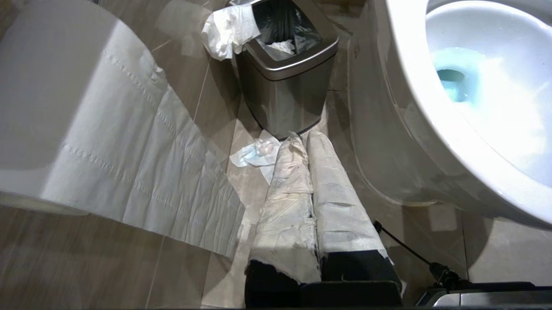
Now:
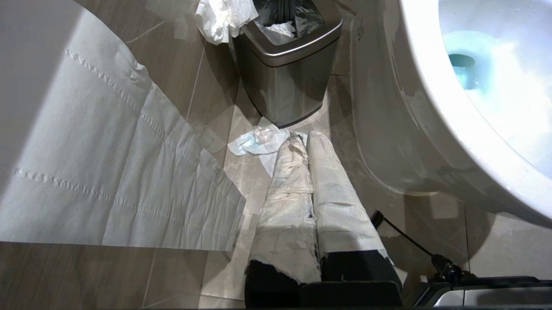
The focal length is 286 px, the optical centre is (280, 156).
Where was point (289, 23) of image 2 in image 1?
[288, 41]
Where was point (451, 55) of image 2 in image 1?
[441, 71]
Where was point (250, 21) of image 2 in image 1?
[252, 39]
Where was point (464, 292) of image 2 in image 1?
[460, 295]
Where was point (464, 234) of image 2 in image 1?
[462, 245]
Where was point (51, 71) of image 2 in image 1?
[92, 67]
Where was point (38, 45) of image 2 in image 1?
[83, 46]
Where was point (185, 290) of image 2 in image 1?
[186, 298]
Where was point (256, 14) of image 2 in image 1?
[258, 33]
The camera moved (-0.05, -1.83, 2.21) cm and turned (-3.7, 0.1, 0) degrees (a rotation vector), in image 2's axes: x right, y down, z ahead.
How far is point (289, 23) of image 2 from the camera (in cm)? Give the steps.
Match in image 1: (288, 41)
Lens distortion: small
Corrected for the turn = (288, 41) rotated by (3.7, -0.1, 0) degrees = (288, 19)
Disparity in y = 19 - 23 = -4 px, too small to triangulate
Depth by eye ≈ 67.9 cm
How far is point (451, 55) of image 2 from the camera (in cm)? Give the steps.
Match in image 1: (441, 71)
Lens distortion: small
Corrected for the turn = (441, 71) rotated by (3.7, -0.1, 0) degrees = (444, 51)
Disparity in x = 444 - 451 = -7 px, too small to triangulate
Depth by eye ≈ 55.8 cm
